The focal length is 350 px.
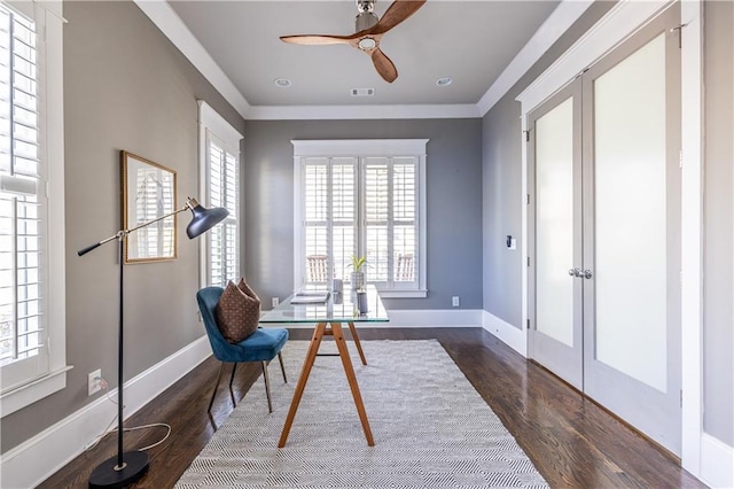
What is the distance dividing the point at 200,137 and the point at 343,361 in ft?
8.83

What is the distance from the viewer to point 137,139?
8.15 feet

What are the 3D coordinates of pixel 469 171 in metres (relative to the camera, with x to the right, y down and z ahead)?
(1.43, -1.01, 4.81)

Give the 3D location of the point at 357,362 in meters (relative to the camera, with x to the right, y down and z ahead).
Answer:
(-0.09, 1.14, 3.37)

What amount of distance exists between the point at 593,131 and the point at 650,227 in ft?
2.90

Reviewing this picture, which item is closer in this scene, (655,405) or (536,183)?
(655,405)

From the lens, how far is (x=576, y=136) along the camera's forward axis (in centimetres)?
275

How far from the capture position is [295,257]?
477cm

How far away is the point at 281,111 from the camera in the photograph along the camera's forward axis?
15.7 ft

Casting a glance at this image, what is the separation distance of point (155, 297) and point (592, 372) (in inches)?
133

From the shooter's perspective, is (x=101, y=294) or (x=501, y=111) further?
(x=501, y=111)

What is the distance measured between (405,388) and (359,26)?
277cm

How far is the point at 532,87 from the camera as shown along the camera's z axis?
333 centimetres

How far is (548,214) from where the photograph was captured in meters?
3.19

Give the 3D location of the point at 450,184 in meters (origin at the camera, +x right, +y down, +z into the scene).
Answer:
(1.16, -0.84, 4.81)

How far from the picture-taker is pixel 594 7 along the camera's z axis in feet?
8.15

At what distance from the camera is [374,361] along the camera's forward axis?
3.40 meters

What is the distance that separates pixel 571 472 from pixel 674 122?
6.36 ft

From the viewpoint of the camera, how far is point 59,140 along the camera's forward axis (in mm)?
1808

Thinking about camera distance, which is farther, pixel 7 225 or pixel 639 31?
pixel 639 31

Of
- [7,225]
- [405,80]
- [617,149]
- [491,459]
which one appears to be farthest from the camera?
[405,80]

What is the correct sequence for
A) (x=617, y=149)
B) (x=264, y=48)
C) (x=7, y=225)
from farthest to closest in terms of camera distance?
(x=264, y=48)
(x=617, y=149)
(x=7, y=225)

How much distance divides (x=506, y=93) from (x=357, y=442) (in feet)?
12.8
